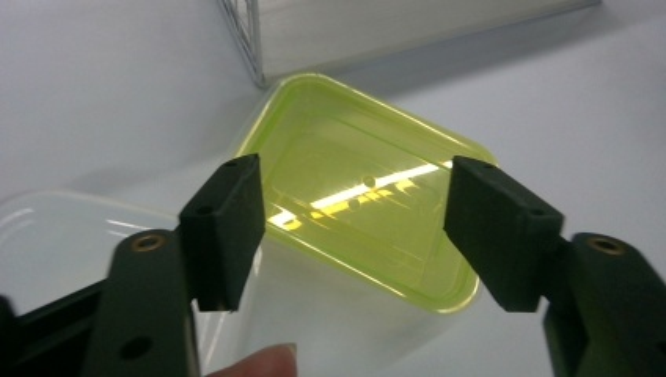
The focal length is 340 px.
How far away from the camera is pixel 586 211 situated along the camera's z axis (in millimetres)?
268

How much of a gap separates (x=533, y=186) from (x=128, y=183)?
298 mm

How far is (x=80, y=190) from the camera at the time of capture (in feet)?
0.709

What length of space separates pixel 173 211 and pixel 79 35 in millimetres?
167

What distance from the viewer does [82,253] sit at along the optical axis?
7.96 inches

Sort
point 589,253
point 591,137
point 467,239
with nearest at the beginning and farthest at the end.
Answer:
point 589,253, point 467,239, point 591,137

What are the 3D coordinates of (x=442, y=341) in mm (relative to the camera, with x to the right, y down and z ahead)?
(68, 96, 213)

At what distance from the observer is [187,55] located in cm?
26.8

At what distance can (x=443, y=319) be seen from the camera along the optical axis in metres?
0.219

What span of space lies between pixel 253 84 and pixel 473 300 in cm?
22.5

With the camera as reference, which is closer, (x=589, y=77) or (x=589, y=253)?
(x=589, y=253)

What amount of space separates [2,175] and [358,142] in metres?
0.230

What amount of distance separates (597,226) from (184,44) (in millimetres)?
357

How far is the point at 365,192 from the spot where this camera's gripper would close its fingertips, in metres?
0.130

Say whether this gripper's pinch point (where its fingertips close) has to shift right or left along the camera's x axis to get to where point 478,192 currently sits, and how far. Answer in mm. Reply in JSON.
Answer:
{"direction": "right", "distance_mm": 36}

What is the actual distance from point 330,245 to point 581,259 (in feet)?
0.536

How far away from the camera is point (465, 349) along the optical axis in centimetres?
21.3

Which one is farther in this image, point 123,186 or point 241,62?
point 241,62

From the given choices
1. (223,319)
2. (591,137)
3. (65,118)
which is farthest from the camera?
(591,137)

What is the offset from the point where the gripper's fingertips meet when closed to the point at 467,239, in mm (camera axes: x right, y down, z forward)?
(35, 20, -7)

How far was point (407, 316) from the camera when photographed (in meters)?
0.216

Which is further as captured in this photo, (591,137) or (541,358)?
(591,137)

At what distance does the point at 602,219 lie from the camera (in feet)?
0.878

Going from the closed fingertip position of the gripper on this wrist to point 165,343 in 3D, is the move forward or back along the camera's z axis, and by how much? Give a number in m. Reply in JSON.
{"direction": "back", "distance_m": 0.058}

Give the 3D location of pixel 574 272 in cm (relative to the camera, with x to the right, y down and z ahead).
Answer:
(4.9, 1.7, 6.9)

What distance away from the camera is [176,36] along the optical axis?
27.4cm

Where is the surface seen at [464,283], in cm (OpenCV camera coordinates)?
(8.6, 6.2, 22.3)
